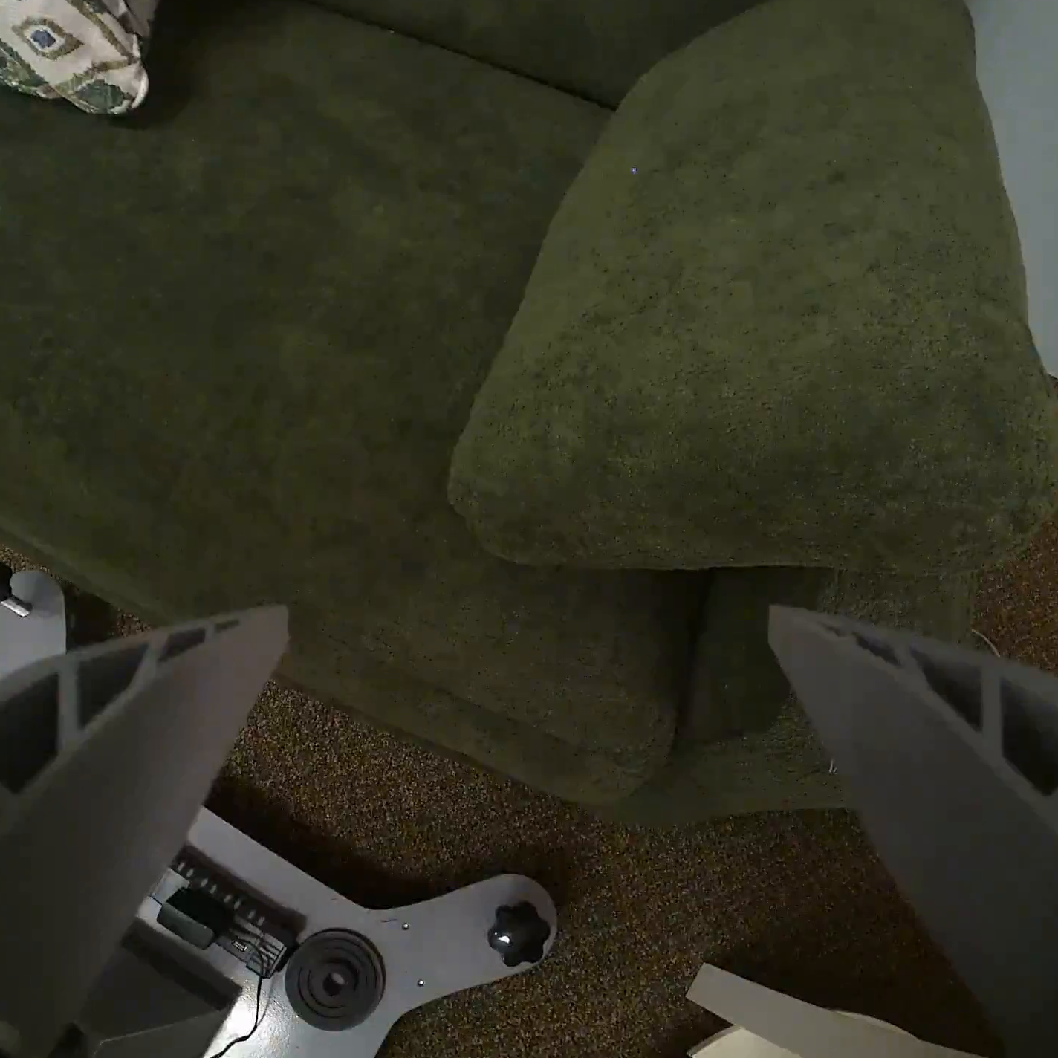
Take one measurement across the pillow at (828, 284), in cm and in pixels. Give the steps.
True size ≈ 27.4 cm
Edges: (494, 360), (1018, 242)
Apparent size = √((1018 - 494)² + (360 - 242)²) = 537 px
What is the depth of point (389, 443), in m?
0.469
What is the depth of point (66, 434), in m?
0.455
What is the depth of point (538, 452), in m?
0.358
